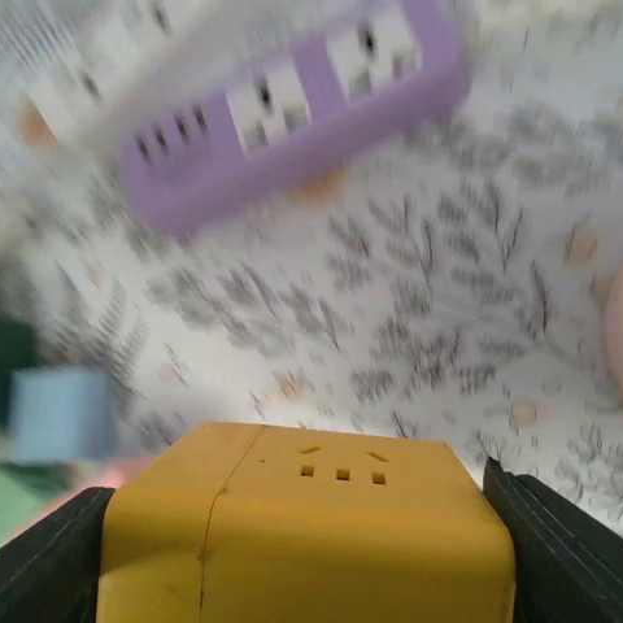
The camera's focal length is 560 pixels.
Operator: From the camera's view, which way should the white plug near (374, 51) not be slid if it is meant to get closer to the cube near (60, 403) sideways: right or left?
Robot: right
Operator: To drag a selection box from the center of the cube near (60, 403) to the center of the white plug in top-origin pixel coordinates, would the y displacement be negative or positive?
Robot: negative
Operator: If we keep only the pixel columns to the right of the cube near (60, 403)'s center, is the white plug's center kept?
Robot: yes
